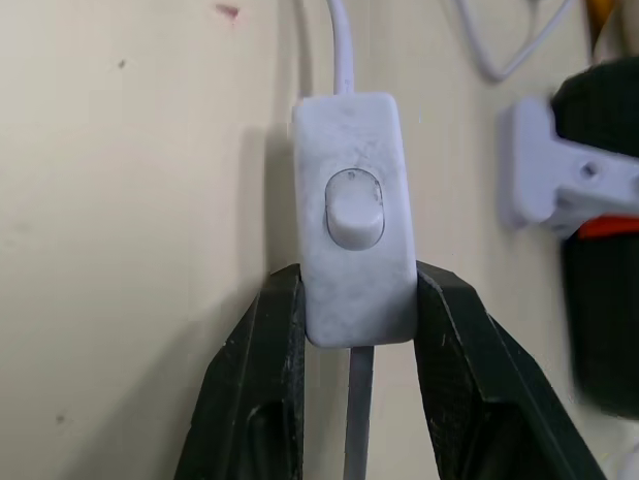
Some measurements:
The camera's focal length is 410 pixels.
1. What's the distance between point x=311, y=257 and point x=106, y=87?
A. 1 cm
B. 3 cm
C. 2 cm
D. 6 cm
D
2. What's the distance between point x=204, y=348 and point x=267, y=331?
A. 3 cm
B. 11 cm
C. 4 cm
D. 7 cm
A
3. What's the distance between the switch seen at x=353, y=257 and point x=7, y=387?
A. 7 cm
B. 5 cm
A
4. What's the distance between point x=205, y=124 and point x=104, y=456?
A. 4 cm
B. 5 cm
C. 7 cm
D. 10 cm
C
